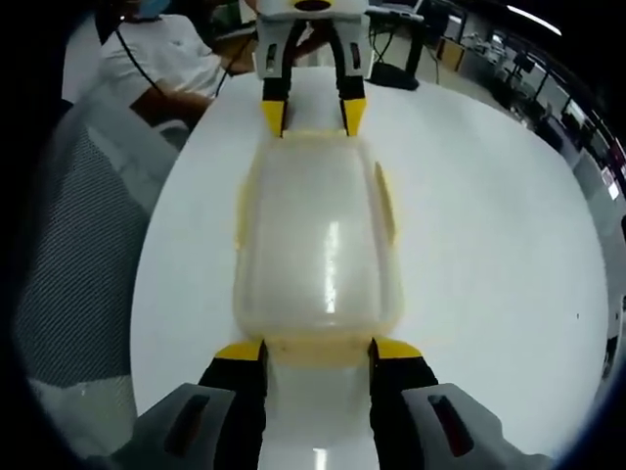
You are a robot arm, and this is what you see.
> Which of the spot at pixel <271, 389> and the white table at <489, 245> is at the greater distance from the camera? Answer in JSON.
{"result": "white table at <489, 245>"}
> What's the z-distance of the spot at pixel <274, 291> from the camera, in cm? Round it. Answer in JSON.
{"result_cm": 14}
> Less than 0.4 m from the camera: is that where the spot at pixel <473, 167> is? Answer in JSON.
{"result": true}
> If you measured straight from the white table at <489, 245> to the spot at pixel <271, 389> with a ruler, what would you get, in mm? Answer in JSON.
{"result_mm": 225}
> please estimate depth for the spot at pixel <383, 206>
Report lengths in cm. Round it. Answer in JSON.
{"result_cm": 16}
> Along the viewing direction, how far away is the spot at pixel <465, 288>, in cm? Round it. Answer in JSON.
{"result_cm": 14}
